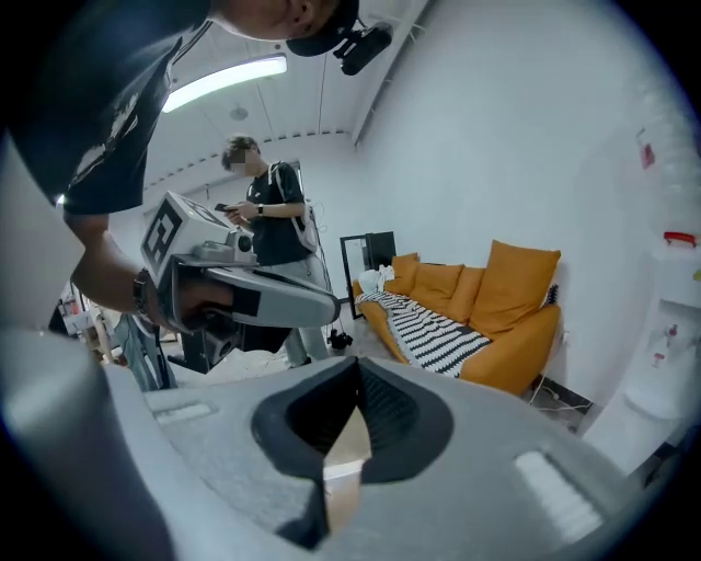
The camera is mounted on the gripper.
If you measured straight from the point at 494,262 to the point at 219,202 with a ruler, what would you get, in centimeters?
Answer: 400
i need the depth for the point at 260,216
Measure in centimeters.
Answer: 98
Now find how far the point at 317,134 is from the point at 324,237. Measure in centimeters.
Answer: 195
